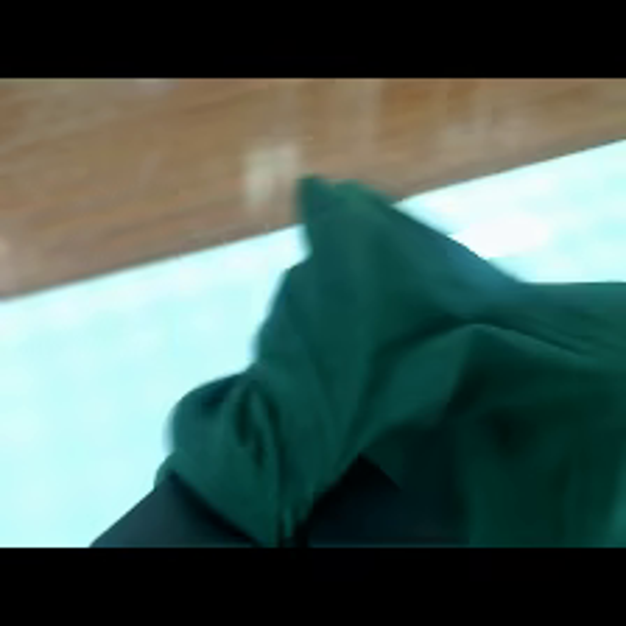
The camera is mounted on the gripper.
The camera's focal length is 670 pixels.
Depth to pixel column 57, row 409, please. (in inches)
28.4 inches
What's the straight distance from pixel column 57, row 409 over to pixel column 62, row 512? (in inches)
4.6 inches
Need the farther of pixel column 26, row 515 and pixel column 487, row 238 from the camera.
Pixel column 487, row 238
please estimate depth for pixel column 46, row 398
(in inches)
28.7 inches
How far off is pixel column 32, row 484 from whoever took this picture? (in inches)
26.4 inches
